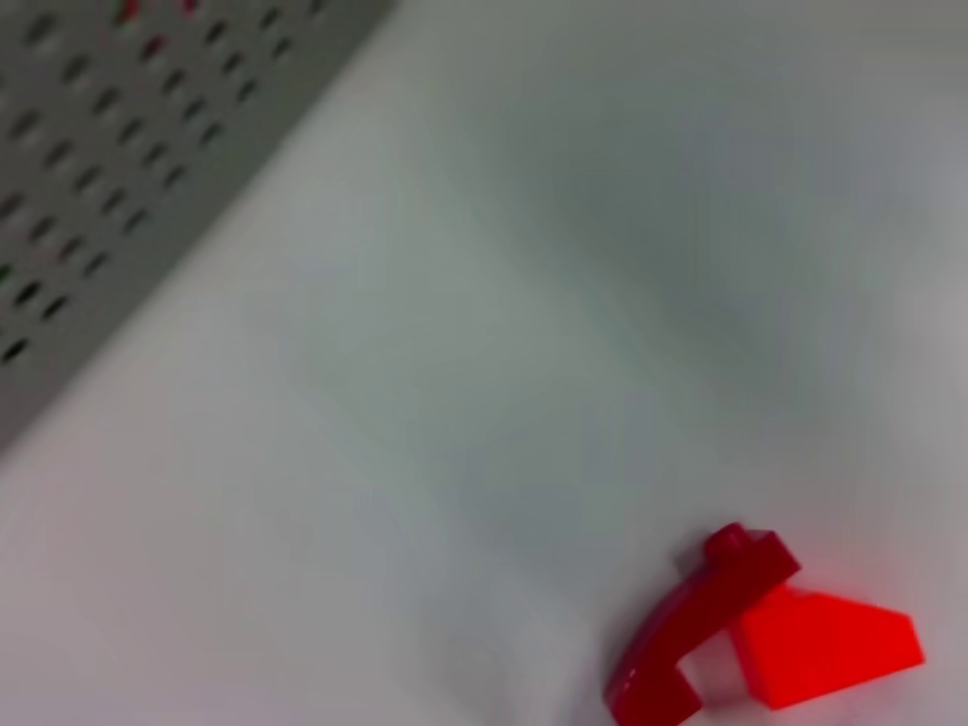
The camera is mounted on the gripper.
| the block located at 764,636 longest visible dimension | 0.03 meters. |
